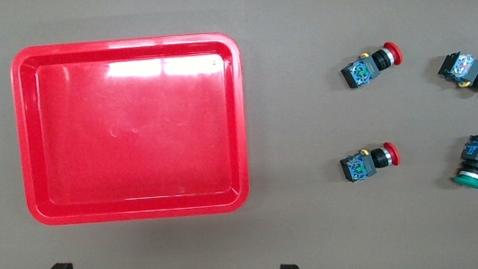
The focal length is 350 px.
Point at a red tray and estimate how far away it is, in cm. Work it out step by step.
Location: (131, 124)
Endpoints: (19, 137), (244, 121)
Span in the image = √((244 - 19)² + (137 - 121)²) = 226 px
True span ≈ 33.1 cm
Depth = focal length · true span / span in the image = 350 · 33.1 / 226 = 51.3 cm
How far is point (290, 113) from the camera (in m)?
0.54
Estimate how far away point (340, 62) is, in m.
0.53
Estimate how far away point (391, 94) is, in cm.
53.9
